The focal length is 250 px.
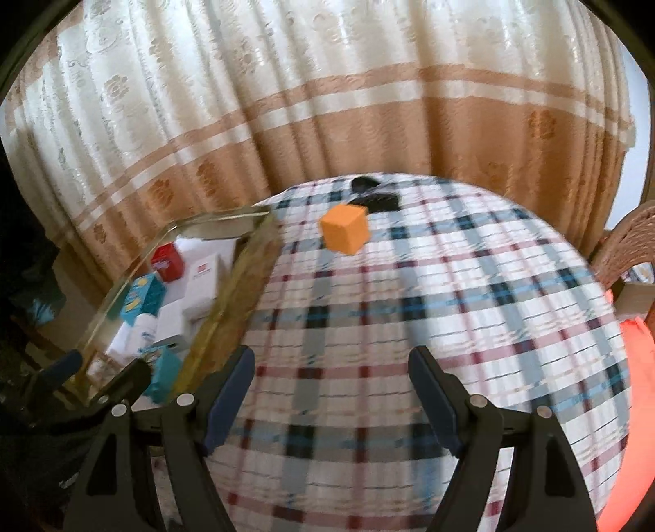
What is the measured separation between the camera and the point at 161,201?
0.52 m

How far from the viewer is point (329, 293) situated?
0.770 feet

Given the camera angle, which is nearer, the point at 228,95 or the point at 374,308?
the point at 374,308

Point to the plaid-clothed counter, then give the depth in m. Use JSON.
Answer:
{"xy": [450, 311], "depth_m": 0.186}

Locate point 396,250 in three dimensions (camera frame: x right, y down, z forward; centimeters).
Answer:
(6.9, -3.2, 25.4)

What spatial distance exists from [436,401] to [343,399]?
0.10m

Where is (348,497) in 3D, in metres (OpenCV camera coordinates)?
(0.011, 0.128, 0.108)

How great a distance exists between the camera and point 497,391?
129mm

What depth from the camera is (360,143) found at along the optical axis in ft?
1.28

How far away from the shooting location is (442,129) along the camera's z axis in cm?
36.6

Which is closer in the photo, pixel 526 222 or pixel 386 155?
pixel 526 222

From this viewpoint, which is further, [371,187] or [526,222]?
[371,187]

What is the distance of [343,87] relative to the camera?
323mm

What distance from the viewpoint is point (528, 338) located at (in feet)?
0.47

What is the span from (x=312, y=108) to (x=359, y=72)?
0.344 feet

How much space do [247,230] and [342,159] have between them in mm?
219

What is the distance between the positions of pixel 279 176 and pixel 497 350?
0.48 meters

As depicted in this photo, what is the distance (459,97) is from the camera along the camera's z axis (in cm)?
30.0
